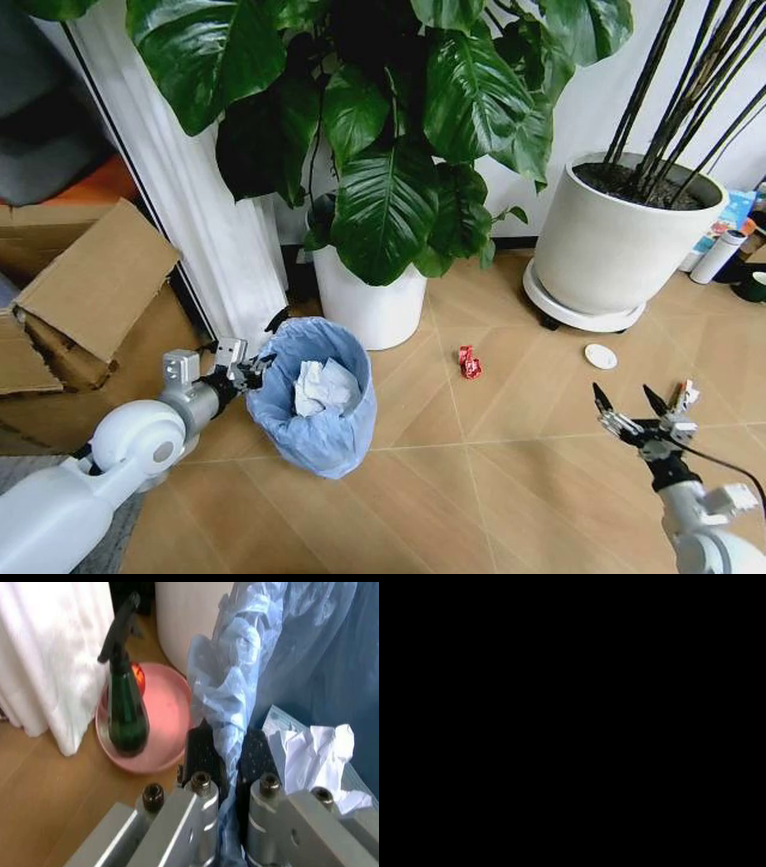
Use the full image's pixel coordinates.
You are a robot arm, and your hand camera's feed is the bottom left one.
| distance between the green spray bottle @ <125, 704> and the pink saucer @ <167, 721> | 13.7 cm |
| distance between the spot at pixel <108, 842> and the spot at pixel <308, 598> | 17.2 cm |
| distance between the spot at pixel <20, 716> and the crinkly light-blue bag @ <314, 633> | 49.2 cm |
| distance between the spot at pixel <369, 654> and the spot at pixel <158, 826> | 20.5 cm |
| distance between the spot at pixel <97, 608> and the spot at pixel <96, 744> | 19.7 cm |
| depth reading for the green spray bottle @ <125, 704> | 40.8 cm |
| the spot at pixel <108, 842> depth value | 7.3 cm |
